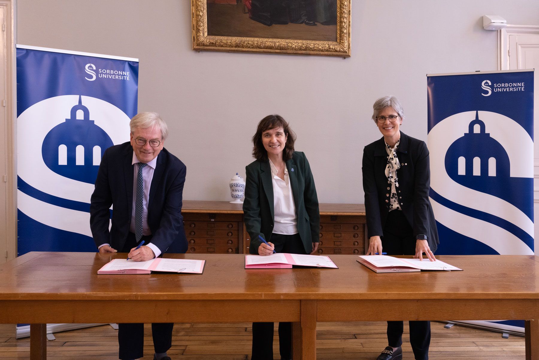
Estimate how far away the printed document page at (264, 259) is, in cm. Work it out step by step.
Edges: (245, 259), (286, 258)
Actual size ≈ 20.2 cm
Apparent size = √((286 - 245)² + (259 - 258)²) = 41 px
Focal length ≈ 390 px
Distance from the camera = focal length × actual size / apparent size = 390 × 20.2 / 41 = 192.1 cm
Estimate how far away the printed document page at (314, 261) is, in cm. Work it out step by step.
Edges: (291, 263), (337, 266)
Actual size ≈ 22.5 cm
Apparent size = √((337 - 291)² + (266 - 263)²) = 46 px
Distance from the camera = focal length × actual size / apparent size = 390 × 22.5 / 46 = 190.8 cm
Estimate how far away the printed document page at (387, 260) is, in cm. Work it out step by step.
Edges: (359, 256), (410, 266)
Actual size ≈ 25.6 cm
Apparent size = √((410 - 359)² + (266 - 256)²) = 52 px
Distance from the camera = focal length × actual size / apparent size = 390 × 25.6 / 52 = 192.0 cm
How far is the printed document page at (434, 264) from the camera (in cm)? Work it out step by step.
Edges: (399, 259), (462, 269)
Actual size ≈ 30.8 cm
Apparent size = √((462 - 399)² + (269 - 259)²) = 64 px
Distance from the camera = focal length × actual size / apparent size = 390 × 30.8 / 64 = 187.7 cm
